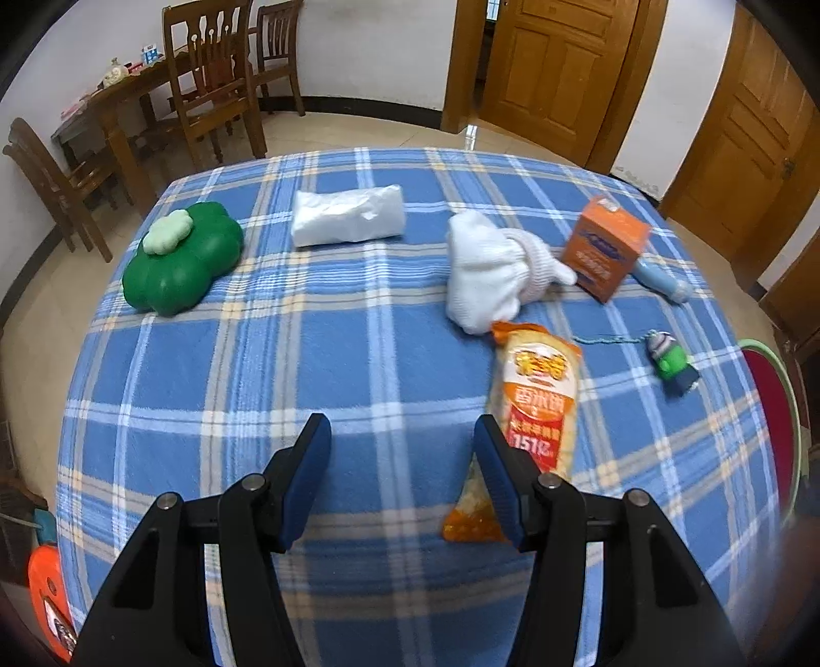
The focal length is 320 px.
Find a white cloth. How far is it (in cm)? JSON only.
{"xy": [492, 267], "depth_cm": 13.3}
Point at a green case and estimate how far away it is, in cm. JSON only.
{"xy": [184, 257], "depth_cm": 15.3}
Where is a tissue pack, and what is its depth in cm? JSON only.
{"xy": [348, 216], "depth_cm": 17.8}
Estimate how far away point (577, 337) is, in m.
0.17
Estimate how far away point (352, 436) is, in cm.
13.3
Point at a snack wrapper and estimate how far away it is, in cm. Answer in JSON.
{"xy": [533, 400], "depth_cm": 12.3}
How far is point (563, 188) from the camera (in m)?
0.26
